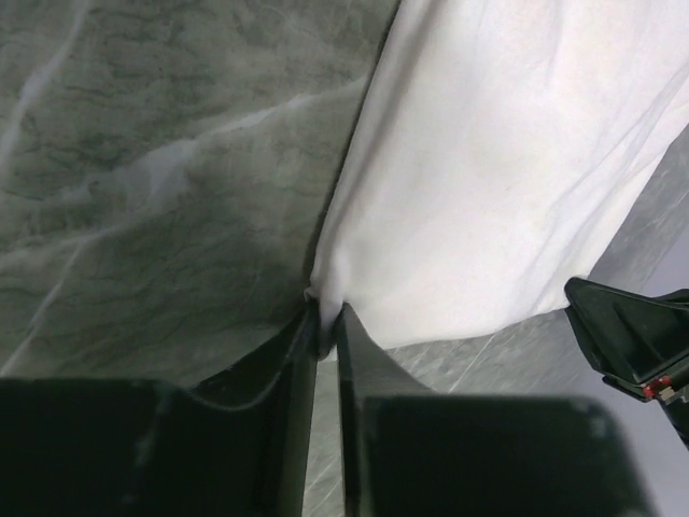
[request] Is it more than 6 cm from the camera to the spot at (272, 368)? Reply YES or NO.
[reply] YES
[request] Find the distance between the spot at (39, 154) and the camera. Round it. Tell me briefly.
[reply] Roughly 8 cm.
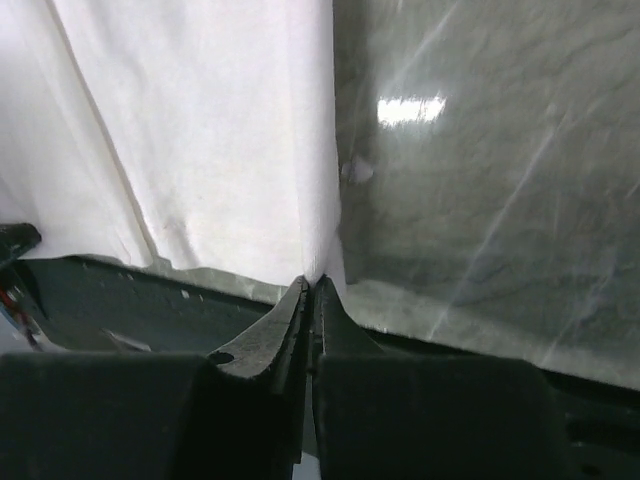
[request] Is it more than 50 cm from the camera to the spot at (145, 192)? Reply YES or NO.
[reply] NO
[request] Find the distance between the spot at (325, 32) and the camera. Round it. Tell me briefly.
[reply] Roughly 11 cm.
